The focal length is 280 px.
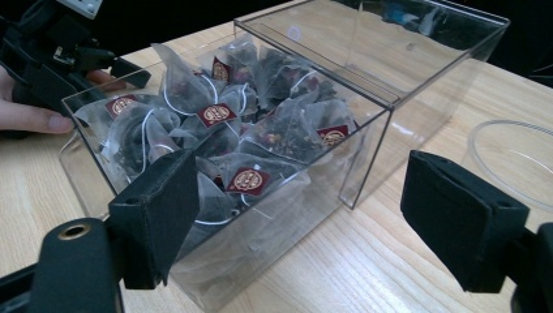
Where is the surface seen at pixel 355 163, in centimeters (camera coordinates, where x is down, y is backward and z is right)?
(0.4, -19.6, 5.5)

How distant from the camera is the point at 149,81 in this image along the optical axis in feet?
0.69

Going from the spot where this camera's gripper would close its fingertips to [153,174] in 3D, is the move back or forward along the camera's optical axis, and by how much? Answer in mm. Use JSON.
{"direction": "back", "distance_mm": 34}

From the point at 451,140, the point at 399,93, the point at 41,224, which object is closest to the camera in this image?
the point at 41,224

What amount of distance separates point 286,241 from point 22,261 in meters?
0.20

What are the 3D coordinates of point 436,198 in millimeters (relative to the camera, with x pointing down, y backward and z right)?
(12, -84, 48)

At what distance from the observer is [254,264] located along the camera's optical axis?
0.18 meters

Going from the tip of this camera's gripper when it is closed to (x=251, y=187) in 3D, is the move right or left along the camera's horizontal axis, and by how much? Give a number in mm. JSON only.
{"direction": "left", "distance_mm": 22}

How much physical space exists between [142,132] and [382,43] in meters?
0.30

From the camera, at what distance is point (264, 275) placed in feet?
0.67

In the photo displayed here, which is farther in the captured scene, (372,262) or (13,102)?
(13,102)

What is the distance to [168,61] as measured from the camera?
0.19 m

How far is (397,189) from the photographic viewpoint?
0.849 feet

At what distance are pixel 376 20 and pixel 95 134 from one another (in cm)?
31.8

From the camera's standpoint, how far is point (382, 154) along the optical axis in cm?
20.9

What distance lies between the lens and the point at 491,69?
0.40 meters

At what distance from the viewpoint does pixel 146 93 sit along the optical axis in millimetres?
212

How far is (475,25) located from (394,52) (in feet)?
0.29

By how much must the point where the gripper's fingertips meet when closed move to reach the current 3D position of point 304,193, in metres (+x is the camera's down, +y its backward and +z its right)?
(0.014, -0.059, 0.009)

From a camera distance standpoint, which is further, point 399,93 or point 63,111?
point 399,93

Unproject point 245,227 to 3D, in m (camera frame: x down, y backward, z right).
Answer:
(0.036, -0.143, -0.015)

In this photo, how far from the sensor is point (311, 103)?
17.3 cm

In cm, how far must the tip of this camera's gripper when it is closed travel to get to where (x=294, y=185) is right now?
3.8

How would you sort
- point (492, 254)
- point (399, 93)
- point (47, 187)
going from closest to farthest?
point (492, 254) → point (47, 187) → point (399, 93)

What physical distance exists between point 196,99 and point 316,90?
0.255 ft

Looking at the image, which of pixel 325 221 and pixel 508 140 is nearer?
pixel 508 140

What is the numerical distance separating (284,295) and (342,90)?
145 mm
